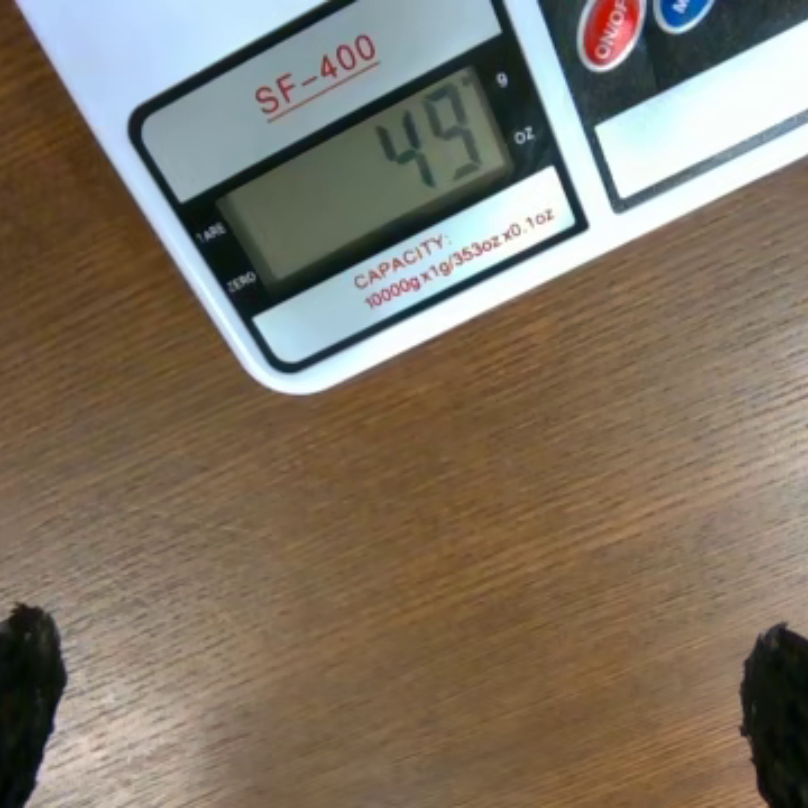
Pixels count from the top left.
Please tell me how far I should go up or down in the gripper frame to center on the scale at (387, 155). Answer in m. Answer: Up by 0.055 m.
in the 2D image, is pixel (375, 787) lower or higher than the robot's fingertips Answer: Lower.
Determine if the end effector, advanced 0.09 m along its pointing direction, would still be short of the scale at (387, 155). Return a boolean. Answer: False
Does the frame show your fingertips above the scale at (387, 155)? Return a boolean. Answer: False.
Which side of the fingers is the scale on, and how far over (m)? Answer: Left by 0.005 m.
